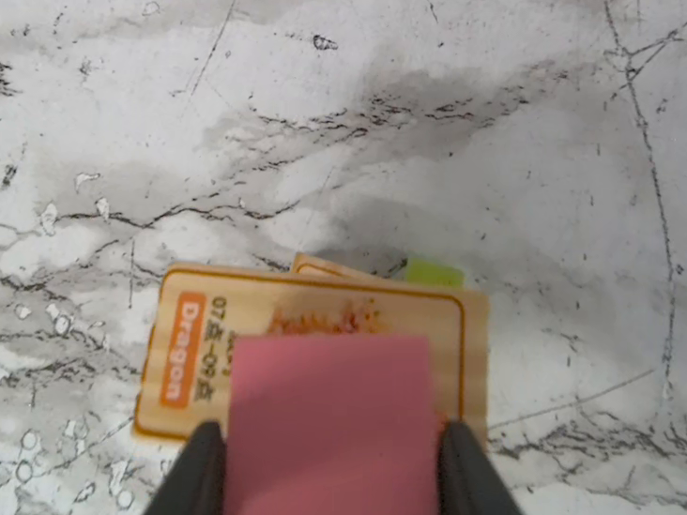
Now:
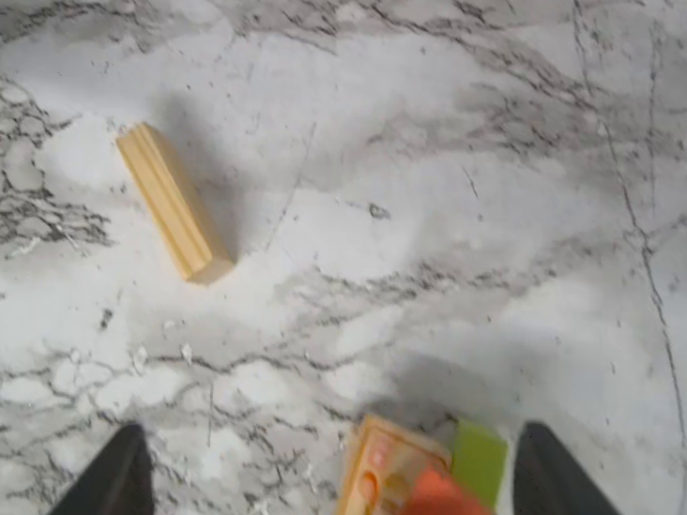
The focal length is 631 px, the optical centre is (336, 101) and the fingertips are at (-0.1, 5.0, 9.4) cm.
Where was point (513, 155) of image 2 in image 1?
out of view
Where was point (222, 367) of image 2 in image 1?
[145, 221]
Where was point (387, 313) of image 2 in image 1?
[333, 154]
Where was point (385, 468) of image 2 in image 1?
[326, 310]
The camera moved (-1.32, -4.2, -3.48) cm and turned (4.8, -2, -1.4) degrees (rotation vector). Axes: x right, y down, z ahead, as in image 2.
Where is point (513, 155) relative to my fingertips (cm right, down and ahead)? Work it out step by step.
In image 1: out of view, so can't triangulate
Depth by eye ≈ 25.2 cm
Right of the camera ≈ 7.1 cm
Down from the camera ≈ 2.0 cm
From the fingertips = (right, down, depth) - fingertips = (7.1, 2.0, 25.2) - (-0.1, 5.0, 9.4) = (7.2, -3.0, 15.8) cm
Is that point where the fingertips would close? no
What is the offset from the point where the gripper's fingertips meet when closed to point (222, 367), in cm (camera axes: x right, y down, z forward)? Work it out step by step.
In image 1: (145, 221)
Lens distortion: small, but non-square pixels can throw off triangulation
Depth by eye ≈ 24.0 cm
Right of the camera ≈ -4.3 cm
Down from the camera ≈ 9.5 cm
From the fingertips = (right, down, depth) - fingertips = (-4.3, 9.5, 24.0) - (-0.1, 5.0, 9.4) = (-4.2, 4.5, 14.6) cm
Is that point where the fingertips would close? no
